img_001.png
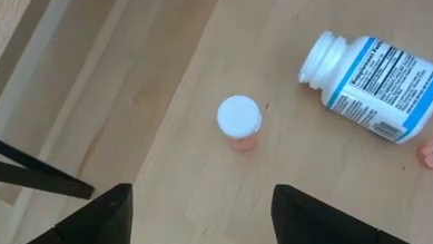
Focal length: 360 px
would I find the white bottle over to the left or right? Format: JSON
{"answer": "right"}

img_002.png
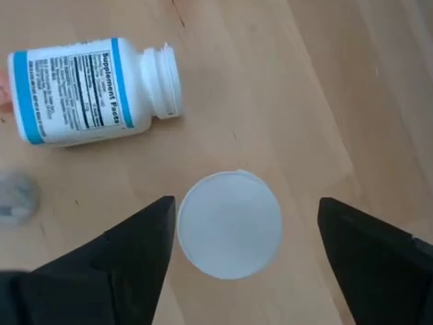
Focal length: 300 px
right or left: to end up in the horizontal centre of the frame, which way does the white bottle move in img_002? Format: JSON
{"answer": "right"}

